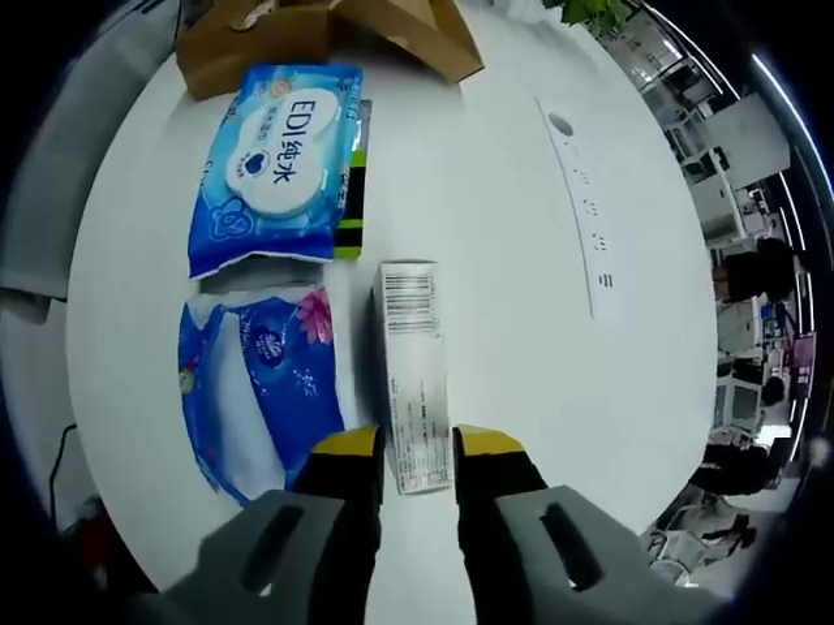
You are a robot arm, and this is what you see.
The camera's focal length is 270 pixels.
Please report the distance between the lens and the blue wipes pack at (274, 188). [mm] The blue wipes pack at (274, 188) sits about 139 mm away.
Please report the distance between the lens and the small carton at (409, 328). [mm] The small carton at (409, 328) sits about 123 mm away.
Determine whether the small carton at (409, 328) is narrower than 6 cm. yes
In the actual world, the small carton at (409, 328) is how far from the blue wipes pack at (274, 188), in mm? Roughly 119 mm in a straight line.
